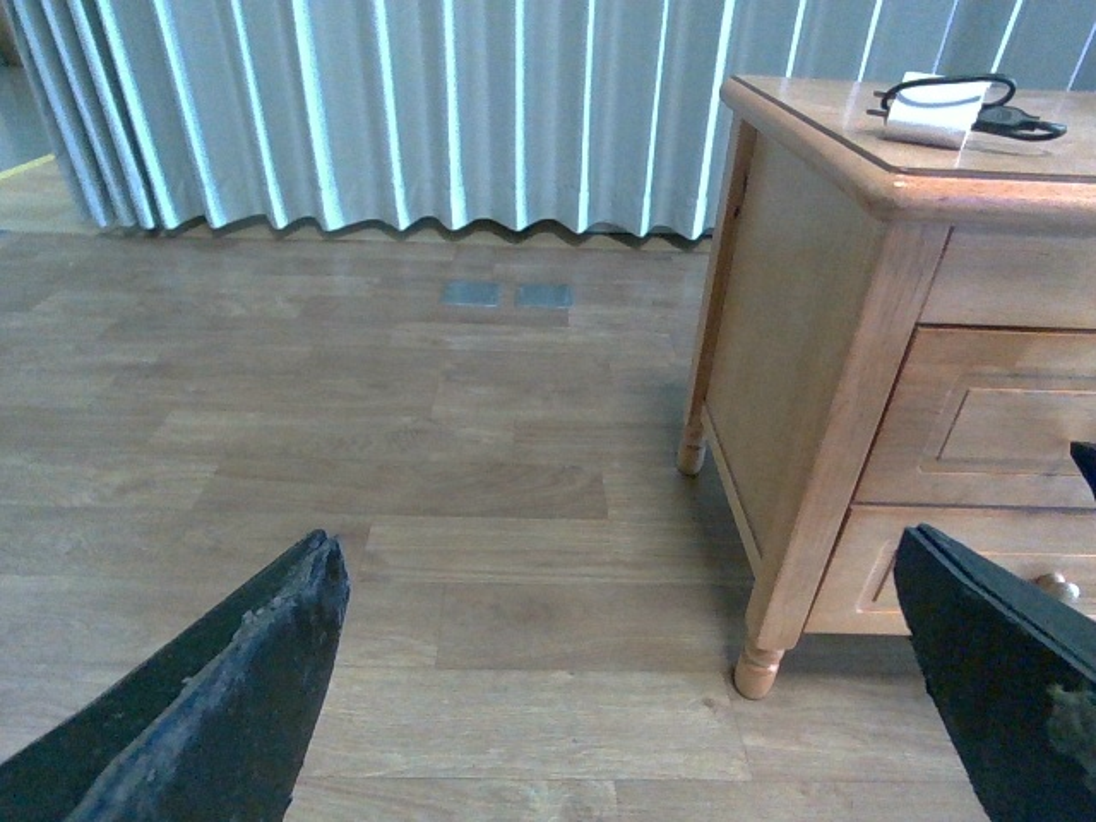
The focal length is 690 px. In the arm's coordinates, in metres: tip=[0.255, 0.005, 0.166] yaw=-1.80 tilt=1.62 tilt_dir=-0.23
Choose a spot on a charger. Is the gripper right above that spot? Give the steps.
Charger: at (941, 112)
Where the gripper would land: below the image
Error right in the image ≈ 0.235 m
Error up in the image ≈ 0.380 m
Image right, in the arm's axes = (cos(yaw), sin(yaw)) = (cos(-1.80), sin(-1.80)) = (-0.227, -0.974)
Image up, in the arm's axes = (-sin(yaw), cos(yaw)) = (0.974, -0.227)
Move = error right × image right + error up × image up = 0.235 × (-0.227, -0.974) + 0.380 × (0.974, -0.227) = (0.317, -0.315) m
Target = tip + move = (0.255, 0.005) + (0.317, -0.315) = (0.572, -0.310) m
Length of the move = √(0.317² + (-0.315)²) = 0.447 m
Lined up (within 0.02 m)? 0.447 ≥ 0.02, so no
